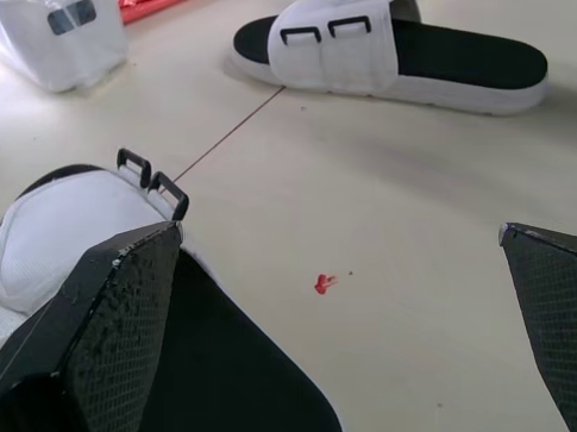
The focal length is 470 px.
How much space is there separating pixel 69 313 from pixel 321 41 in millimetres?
332

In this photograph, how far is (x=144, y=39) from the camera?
0.48 meters

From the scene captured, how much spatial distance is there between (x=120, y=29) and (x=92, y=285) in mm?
421

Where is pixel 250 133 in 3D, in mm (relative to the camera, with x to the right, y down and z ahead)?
(-29, -64, 363)

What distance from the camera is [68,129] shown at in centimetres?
39.3

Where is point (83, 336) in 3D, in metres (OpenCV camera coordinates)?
(-0.026, 0.015, 0.061)

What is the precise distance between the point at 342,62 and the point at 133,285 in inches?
12.64

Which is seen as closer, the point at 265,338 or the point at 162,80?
the point at 265,338

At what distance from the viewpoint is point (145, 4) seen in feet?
1.63

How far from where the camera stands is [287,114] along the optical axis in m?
0.37

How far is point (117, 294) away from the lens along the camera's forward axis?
0.229 feet

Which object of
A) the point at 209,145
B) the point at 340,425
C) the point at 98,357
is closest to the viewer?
the point at 98,357

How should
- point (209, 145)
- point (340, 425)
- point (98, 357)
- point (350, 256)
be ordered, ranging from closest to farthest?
point (98, 357)
point (340, 425)
point (350, 256)
point (209, 145)

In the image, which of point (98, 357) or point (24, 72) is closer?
point (98, 357)

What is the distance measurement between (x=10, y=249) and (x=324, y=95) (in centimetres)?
25.9

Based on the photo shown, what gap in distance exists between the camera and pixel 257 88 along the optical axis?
40.1 centimetres

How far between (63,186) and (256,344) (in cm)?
12.8

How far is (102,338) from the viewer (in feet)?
0.21

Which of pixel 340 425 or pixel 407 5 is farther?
pixel 407 5

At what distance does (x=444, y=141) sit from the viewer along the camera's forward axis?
338mm

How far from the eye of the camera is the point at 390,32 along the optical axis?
13.23 inches

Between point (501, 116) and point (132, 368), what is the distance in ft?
1.15

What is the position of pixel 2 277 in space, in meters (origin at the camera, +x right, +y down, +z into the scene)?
(-0.123, 0.027, 0.203)
